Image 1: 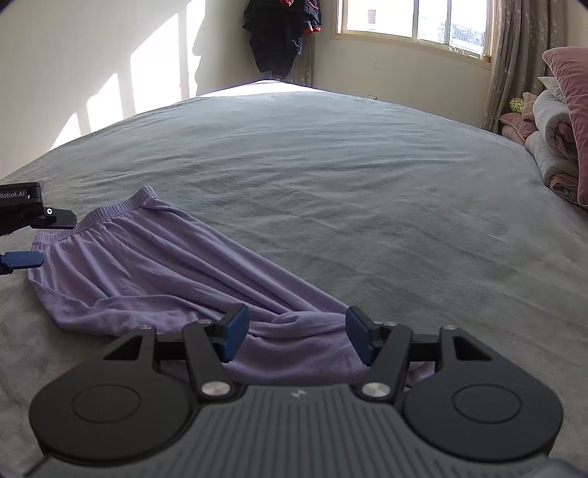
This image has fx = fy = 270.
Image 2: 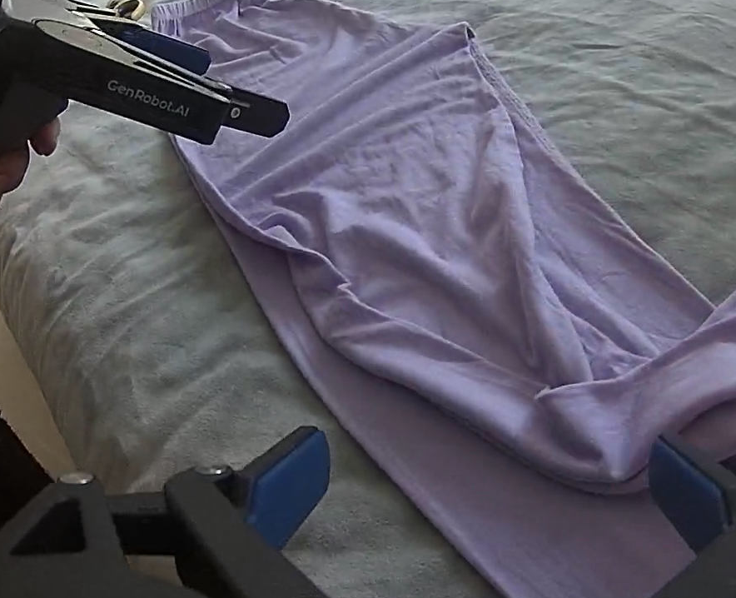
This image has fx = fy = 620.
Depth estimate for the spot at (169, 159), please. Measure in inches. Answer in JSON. {"value_in": 14.8}
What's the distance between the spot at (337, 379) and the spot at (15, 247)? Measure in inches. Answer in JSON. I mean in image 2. {"value_in": 10.8}
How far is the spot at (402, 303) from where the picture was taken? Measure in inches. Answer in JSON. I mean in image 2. {"value_in": 9.6}
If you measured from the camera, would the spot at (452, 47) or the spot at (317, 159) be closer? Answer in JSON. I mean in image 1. {"value": "spot at (317, 159)"}
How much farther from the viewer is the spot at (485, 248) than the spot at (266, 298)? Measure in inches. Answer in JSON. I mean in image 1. {"value_in": 3.3}
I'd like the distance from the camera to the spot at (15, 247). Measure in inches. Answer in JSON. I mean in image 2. {"value_in": 14.5}
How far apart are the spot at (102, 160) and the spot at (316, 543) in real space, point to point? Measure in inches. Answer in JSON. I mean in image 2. {"value_in": 12.6}
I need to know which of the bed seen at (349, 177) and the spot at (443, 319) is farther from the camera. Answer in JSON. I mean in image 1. {"value": "bed seen at (349, 177)"}
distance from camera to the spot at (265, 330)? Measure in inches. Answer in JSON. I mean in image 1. {"value_in": 7.4}
